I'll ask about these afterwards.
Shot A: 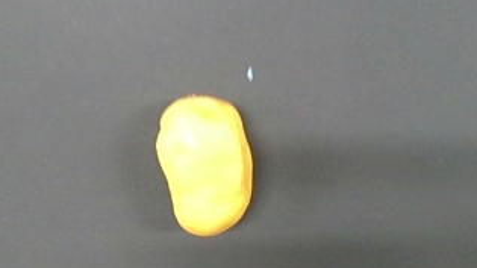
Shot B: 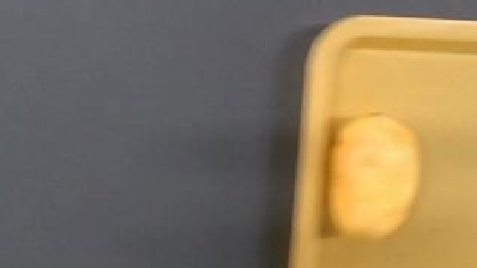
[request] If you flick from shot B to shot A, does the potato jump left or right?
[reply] Left.
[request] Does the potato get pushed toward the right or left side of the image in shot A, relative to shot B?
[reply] Left.
